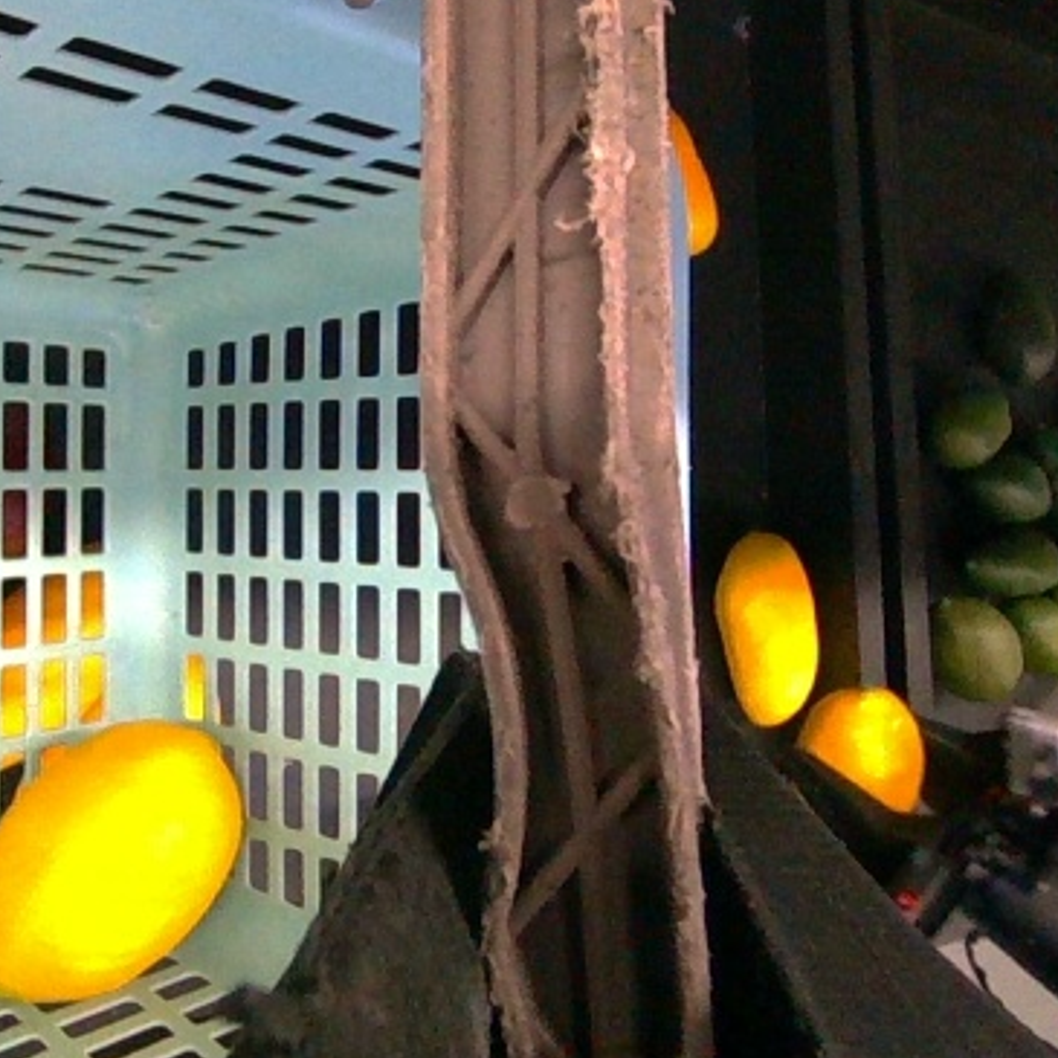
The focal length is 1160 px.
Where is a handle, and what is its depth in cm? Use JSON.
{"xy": [546, 305], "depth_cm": 7.7}
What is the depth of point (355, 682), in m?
0.330
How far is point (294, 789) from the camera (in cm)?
35.2
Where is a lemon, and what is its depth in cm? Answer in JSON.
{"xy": [105, 862], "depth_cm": 32.9}
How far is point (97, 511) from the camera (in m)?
0.378
